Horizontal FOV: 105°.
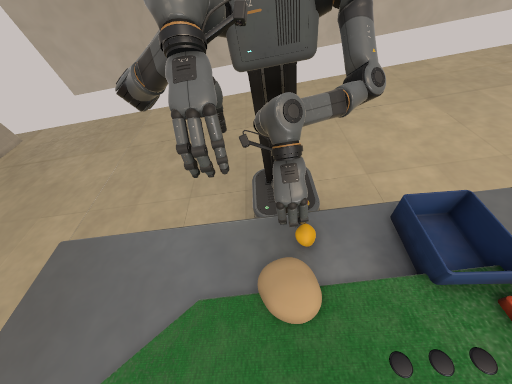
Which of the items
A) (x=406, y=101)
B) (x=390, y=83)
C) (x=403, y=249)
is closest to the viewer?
(x=403, y=249)

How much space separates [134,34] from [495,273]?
512.4 cm

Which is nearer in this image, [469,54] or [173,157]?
[173,157]

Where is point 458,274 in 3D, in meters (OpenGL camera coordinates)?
(0.344, -0.140, -0.337)

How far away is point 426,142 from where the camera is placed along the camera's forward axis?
5.673ft

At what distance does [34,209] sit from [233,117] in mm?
2313

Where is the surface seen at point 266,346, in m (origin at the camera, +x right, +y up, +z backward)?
(0.019, -0.279, -0.359)

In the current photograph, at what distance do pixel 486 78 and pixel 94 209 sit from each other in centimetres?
434.7

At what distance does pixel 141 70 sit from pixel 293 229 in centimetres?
52.8

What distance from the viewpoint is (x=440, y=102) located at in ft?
6.80

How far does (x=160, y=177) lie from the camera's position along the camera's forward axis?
2.00m

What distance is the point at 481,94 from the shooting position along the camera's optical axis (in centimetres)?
205.0

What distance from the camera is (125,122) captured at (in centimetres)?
300.0

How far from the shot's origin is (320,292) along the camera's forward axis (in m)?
0.39

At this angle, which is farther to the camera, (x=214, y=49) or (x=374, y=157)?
(x=214, y=49)

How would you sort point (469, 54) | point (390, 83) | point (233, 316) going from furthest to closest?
point (469, 54) → point (390, 83) → point (233, 316)

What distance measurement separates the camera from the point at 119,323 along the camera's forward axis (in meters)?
0.46

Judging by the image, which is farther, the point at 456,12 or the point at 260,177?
the point at 456,12

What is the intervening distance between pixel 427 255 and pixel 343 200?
3.731ft

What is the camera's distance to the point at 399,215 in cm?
47.1

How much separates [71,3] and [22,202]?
3458 mm

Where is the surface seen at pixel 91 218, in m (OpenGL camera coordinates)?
(-1.472, -0.237, -1.777)

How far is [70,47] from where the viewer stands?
369.9 cm
